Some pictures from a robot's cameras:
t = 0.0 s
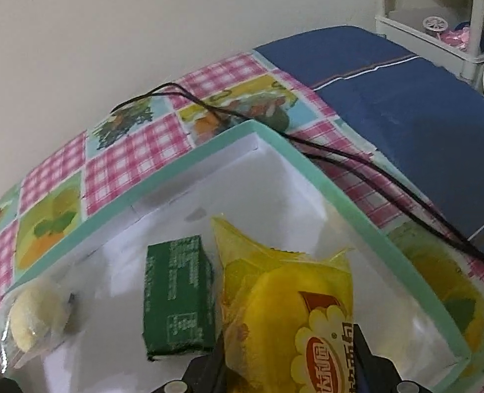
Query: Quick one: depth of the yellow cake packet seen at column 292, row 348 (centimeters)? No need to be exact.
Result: 8 centimeters
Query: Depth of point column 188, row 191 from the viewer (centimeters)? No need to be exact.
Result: 25 centimeters
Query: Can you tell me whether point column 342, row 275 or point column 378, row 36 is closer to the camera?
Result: point column 342, row 275
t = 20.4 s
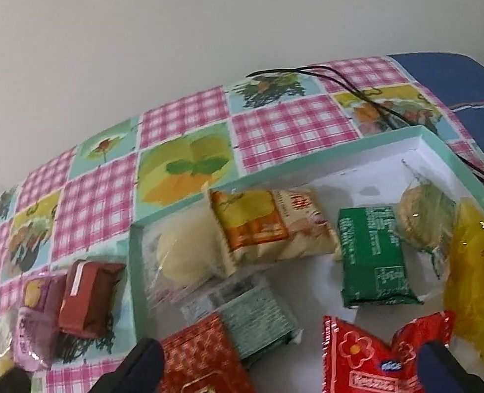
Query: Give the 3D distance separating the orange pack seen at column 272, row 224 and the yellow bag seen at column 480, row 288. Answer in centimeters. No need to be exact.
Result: 14 centimeters
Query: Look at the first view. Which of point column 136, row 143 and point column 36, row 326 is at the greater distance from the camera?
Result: point column 136, row 143
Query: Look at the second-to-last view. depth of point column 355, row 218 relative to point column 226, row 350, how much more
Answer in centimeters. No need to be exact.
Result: 8 centimeters
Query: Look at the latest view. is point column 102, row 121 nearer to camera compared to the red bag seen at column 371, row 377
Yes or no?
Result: no
